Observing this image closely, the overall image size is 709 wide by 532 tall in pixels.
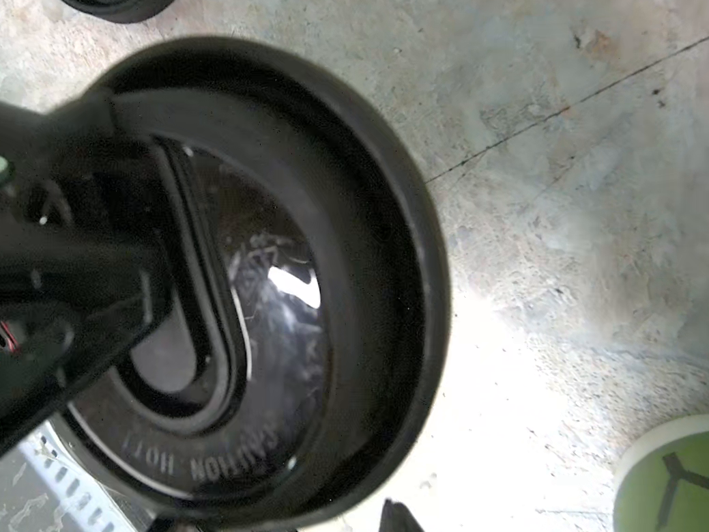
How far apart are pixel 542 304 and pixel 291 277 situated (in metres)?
0.13

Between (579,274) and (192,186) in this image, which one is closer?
(192,186)

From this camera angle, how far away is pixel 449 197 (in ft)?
0.58

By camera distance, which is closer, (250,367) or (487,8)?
(250,367)

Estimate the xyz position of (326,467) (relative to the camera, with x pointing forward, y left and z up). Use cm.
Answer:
(7.1, 0.5, -2.9)

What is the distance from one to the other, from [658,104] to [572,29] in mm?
33

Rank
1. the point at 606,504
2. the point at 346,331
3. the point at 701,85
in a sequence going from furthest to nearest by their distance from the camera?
1. the point at 606,504
2. the point at 701,85
3. the point at 346,331

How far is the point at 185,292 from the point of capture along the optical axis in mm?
68

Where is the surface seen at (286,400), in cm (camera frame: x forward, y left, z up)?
(6.9, 1.1, -1.9)

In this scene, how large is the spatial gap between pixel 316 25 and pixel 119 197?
0.13 meters

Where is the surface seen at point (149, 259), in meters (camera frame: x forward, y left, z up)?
(0.065, 0.031, 0.001)

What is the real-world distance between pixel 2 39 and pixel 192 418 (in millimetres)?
247

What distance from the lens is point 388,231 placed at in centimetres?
7.1

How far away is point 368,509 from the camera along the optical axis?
0.695ft

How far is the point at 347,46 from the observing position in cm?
17.3

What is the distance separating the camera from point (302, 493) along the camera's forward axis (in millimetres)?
72

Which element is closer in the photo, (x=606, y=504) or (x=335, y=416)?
(x=335, y=416)

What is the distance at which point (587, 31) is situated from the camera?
0.513 feet

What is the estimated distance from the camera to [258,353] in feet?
0.23

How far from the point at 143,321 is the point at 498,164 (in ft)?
0.45

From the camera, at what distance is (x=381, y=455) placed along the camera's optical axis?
3.01 inches

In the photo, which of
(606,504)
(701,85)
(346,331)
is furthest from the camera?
(606,504)

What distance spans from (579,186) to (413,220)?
11.7cm
